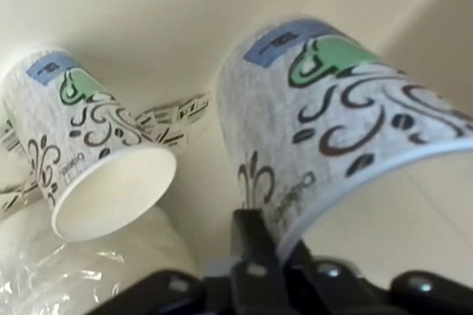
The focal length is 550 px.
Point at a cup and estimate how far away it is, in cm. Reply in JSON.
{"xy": [103, 168], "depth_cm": 30.9}
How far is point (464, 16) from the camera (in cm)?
43.2
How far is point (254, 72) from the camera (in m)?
0.205
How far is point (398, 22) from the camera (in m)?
0.464
